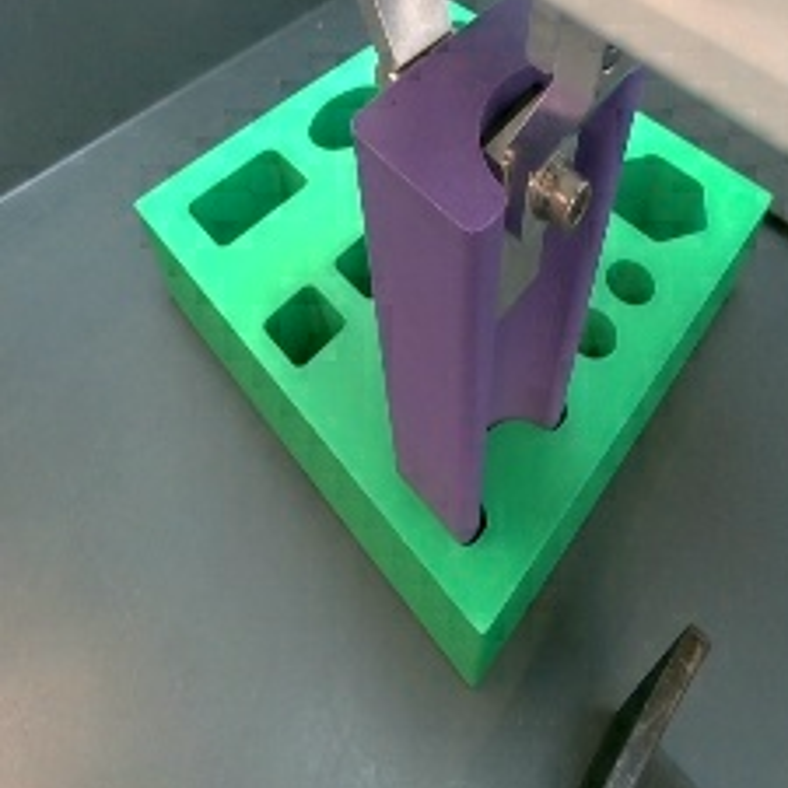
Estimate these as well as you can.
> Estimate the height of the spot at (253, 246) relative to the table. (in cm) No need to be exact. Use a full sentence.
The spot at (253, 246) is 5 cm above the table.
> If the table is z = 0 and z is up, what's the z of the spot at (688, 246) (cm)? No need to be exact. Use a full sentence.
Measured up from the table, the spot at (688, 246) is at 5 cm.
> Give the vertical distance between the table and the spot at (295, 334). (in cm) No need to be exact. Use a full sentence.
Relative to the table, the height of the spot at (295, 334) is 4 cm.
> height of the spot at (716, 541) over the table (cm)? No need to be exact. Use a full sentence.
The spot at (716, 541) is 0 cm above the table.
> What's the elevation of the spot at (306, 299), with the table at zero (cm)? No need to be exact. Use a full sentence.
The spot at (306, 299) is 5 cm above the table.
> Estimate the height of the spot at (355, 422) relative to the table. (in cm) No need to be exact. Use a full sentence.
Relative to the table, the height of the spot at (355, 422) is 5 cm.
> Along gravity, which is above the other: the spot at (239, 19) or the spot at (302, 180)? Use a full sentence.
The one that's higher is the spot at (302, 180).
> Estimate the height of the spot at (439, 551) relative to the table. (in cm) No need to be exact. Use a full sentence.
Relative to the table, the height of the spot at (439, 551) is 5 cm.
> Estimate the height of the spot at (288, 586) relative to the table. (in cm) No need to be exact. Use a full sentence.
The spot at (288, 586) is 0 cm above the table.
